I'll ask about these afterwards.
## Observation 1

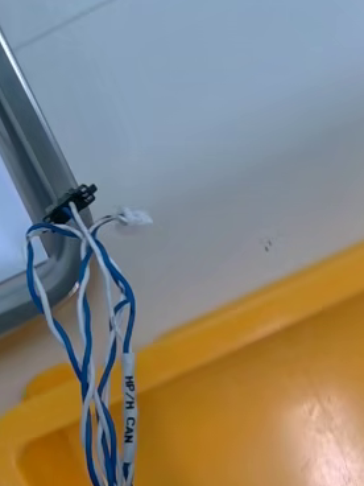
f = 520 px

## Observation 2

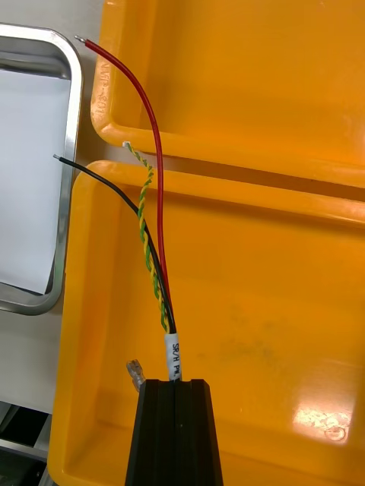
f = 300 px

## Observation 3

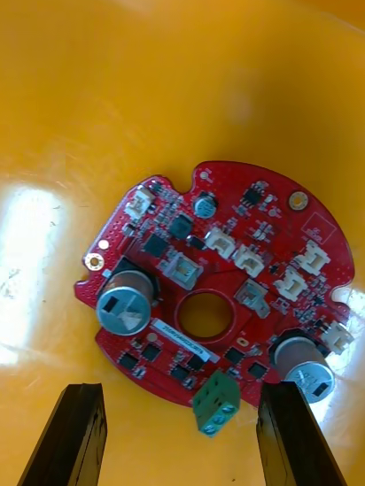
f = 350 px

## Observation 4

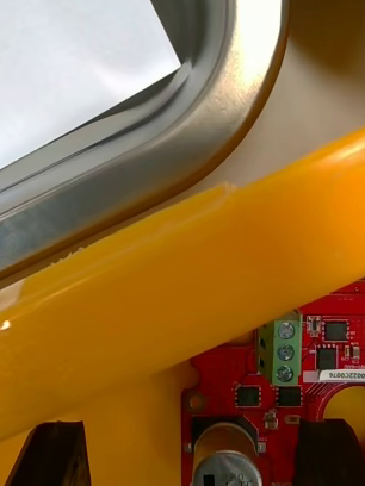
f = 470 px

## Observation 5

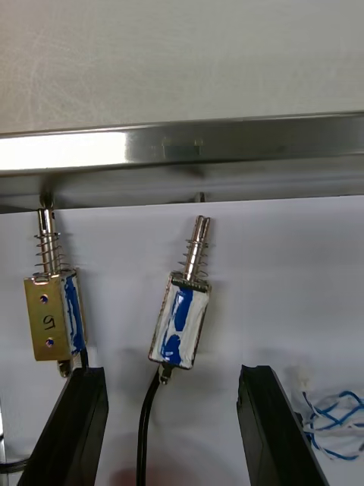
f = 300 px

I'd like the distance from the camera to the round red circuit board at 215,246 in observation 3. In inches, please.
4.2 inches.
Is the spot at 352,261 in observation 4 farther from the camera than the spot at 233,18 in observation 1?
No.
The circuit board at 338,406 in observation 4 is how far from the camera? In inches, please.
5.0 inches.
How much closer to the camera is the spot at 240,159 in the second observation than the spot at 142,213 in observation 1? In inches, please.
2.2 inches.
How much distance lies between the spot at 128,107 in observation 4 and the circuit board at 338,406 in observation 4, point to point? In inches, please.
3.7 inches.
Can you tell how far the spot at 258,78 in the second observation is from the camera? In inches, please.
10.2 inches.
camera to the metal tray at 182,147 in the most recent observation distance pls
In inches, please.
3.2 inches.
